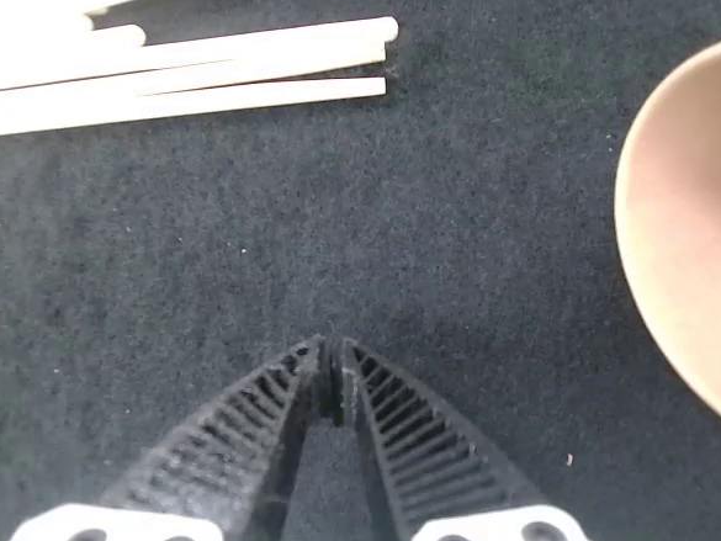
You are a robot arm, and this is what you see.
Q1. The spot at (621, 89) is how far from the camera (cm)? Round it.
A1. About 14 cm

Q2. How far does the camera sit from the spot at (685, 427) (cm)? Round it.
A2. About 13 cm

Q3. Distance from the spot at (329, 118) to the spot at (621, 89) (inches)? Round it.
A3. About 3 in

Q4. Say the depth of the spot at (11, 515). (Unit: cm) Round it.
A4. About 14 cm

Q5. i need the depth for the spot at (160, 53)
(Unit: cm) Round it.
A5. About 15 cm

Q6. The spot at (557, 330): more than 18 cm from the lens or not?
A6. No

